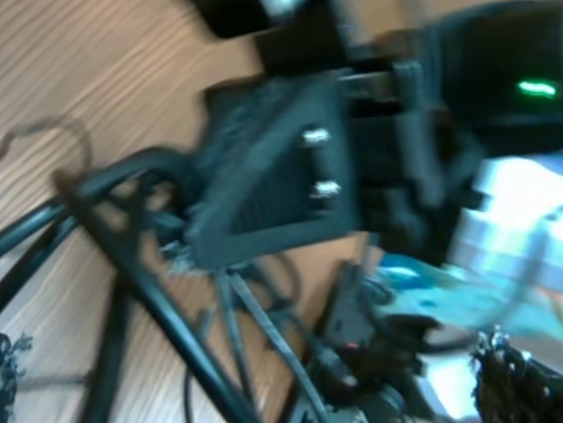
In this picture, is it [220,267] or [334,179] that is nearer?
[220,267]

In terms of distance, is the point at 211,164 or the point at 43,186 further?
the point at 43,186

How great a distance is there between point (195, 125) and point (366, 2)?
412 millimetres

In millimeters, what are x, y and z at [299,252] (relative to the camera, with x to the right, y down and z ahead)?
(21, 50, 593)

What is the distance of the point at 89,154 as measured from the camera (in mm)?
462

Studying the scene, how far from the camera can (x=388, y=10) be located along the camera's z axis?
30.65 inches

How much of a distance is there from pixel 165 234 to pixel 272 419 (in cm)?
41.9

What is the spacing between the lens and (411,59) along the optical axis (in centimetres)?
17.9

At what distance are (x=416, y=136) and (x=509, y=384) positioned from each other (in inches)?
4.33

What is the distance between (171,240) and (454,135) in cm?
16.5

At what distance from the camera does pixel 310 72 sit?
0.201 meters

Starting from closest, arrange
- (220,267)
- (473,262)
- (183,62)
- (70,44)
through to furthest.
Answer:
1. (220,267)
2. (473,262)
3. (70,44)
4. (183,62)

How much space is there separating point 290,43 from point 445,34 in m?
0.087

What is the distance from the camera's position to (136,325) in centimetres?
44.6

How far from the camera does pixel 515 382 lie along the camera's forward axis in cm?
8.6

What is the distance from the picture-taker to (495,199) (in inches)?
10.50

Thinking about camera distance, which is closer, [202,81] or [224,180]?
[224,180]

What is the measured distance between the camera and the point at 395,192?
0.614ft

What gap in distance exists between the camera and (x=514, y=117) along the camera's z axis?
0.225m

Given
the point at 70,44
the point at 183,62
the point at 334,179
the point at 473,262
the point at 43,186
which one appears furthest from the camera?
the point at 183,62

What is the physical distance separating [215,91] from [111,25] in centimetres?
38.5

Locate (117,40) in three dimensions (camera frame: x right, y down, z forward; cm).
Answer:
(-18.4, -19.2, 51.6)

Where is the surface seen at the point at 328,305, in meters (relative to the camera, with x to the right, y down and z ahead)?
(0.056, 0.114, 0.589)
